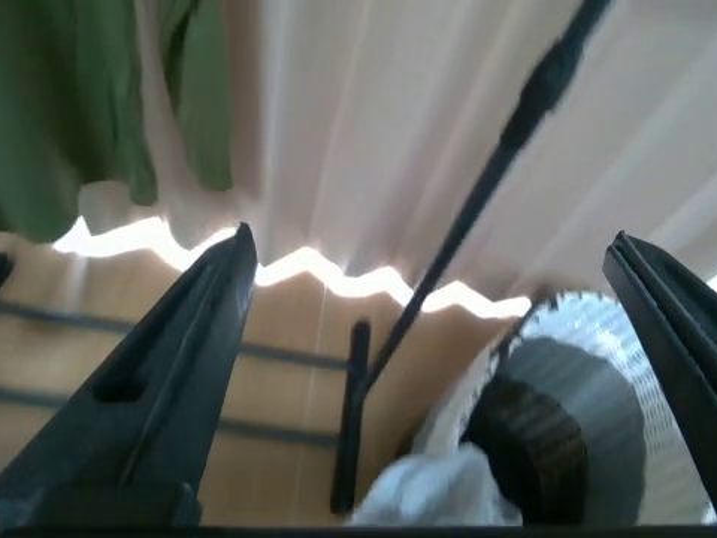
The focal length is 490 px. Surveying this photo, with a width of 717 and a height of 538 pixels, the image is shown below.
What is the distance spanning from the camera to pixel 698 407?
0.094 metres

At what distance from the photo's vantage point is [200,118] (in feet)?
2.248

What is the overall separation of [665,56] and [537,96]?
0.442m

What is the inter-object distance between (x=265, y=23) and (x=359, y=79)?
147 millimetres

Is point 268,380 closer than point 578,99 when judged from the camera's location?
No

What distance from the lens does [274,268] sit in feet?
3.561

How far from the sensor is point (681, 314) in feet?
0.332

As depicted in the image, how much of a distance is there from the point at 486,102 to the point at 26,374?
0.908m

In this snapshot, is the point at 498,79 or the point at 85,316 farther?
the point at 85,316

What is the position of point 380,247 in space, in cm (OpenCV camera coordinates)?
(5.0, -4.6, 103.5)

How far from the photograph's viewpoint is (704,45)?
598 millimetres

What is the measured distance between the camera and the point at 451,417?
0.572m

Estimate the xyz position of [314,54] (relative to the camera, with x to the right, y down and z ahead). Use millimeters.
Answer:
(-60, -301, 684)

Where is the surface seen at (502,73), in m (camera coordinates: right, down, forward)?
(0.206, -0.278, 0.670)

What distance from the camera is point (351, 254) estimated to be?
3.521 feet

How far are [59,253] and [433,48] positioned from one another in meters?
0.843

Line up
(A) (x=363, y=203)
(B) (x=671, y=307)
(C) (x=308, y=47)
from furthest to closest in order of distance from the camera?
(A) (x=363, y=203) > (C) (x=308, y=47) > (B) (x=671, y=307)

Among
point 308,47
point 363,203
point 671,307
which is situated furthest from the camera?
point 363,203

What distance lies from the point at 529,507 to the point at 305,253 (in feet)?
2.293

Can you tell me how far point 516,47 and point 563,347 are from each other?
0.498 metres

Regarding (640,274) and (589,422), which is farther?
(589,422)

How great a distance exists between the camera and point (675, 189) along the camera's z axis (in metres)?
0.801

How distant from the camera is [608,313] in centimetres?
70.5
